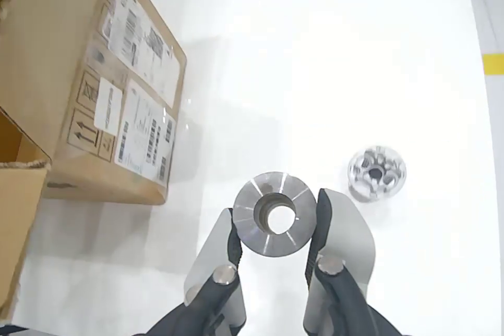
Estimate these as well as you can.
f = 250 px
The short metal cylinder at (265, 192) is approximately 3.6 centimeters in width.
